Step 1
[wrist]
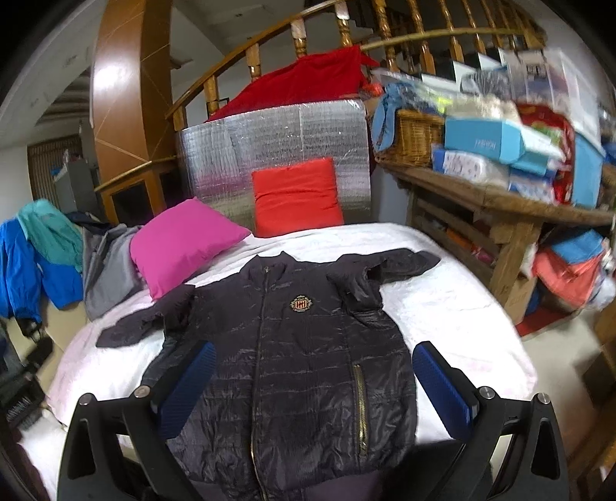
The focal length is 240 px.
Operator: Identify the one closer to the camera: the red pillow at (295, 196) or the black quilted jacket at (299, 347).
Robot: The black quilted jacket.
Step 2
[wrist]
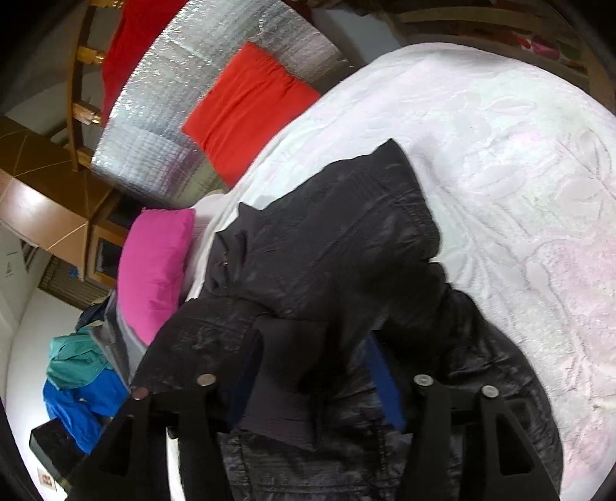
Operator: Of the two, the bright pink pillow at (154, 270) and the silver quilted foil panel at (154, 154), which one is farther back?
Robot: The silver quilted foil panel.
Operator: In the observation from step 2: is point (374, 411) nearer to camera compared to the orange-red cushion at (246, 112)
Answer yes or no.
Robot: Yes.
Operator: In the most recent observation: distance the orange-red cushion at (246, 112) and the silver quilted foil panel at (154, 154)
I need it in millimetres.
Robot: Approximately 476 mm.
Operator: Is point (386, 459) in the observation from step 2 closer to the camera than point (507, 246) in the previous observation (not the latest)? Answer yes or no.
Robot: Yes.
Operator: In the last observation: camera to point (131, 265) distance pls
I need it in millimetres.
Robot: Approximately 512 mm.
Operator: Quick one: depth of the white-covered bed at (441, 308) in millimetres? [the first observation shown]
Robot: Approximately 479 mm.
